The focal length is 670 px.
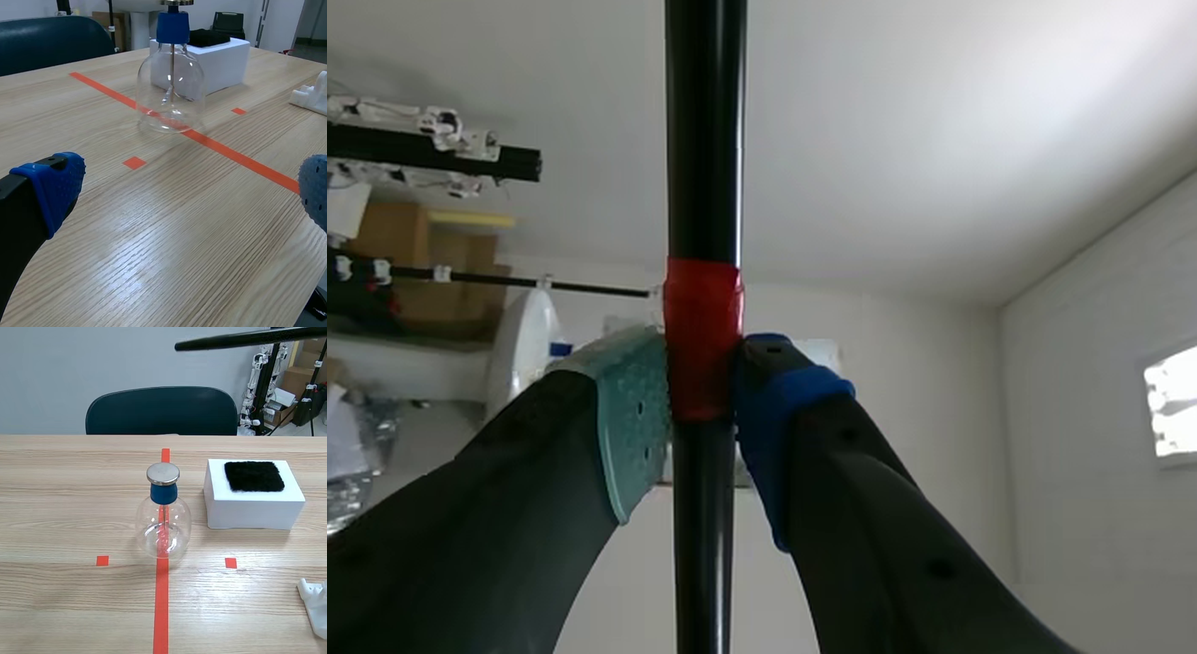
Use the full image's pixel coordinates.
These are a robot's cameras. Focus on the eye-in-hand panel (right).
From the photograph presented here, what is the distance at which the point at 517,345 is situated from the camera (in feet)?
6.776

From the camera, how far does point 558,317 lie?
8.769ft

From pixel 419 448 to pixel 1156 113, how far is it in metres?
2.510

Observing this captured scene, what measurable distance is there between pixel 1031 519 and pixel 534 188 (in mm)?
2146

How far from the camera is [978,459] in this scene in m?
2.697

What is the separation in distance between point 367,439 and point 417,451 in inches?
12.43

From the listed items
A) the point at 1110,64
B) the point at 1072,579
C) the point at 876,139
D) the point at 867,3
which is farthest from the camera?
the point at 1072,579

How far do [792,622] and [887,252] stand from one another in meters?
1.390

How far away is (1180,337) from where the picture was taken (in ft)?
6.114

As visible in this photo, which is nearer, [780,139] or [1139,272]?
[780,139]

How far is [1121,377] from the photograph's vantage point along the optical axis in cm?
209.8

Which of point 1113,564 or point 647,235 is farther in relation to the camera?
point 647,235

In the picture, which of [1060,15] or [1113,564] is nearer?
[1060,15]

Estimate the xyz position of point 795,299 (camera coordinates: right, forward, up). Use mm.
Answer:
(140, 2824, 118)

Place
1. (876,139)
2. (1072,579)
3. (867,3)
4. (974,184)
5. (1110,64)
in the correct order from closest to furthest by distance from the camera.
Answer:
(867,3) < (1110,64) < (876,139) < (974,184) < (1072,579)

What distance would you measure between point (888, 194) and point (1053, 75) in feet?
2.058

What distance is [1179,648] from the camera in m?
1.754

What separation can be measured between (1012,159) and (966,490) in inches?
53.99

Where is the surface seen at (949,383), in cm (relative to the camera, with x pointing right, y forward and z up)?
(78.9, 279.1, -24.0)

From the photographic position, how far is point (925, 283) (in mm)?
2685

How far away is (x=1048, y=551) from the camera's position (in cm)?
238.4

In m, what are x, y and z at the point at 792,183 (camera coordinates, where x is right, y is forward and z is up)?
(0.090, 2.033, 0.437)

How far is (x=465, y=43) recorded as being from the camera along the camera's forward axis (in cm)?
154.2
